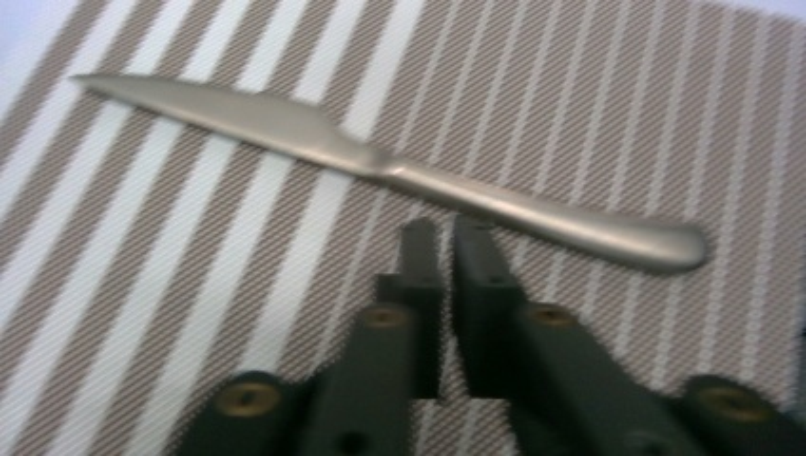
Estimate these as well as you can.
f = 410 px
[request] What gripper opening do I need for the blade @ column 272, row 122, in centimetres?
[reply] I'd estimate 1.6cm.
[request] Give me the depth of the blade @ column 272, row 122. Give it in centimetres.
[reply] That's 14.8cm.
